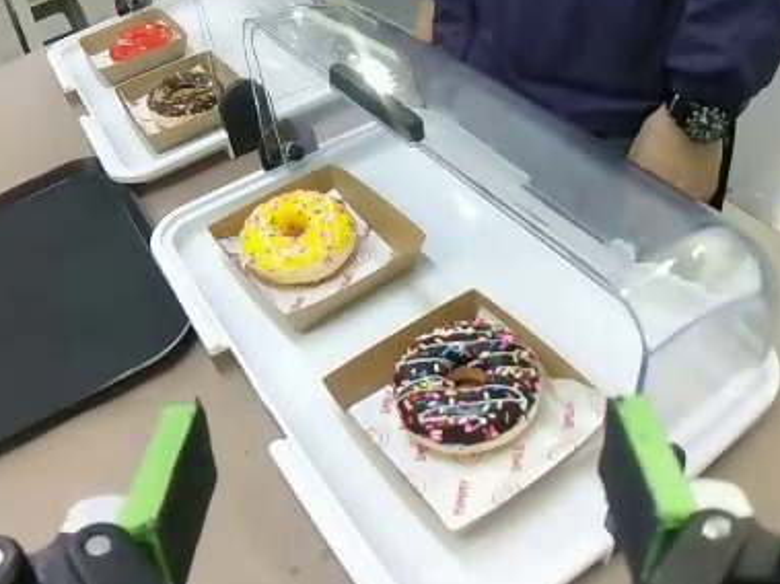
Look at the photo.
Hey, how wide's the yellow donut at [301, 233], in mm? I'd estimate 96 mm.
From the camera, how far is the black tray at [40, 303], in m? That's 0.617 m.
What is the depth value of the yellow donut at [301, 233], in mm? About 603 mm.
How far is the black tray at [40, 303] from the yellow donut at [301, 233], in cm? ~25.2 cm
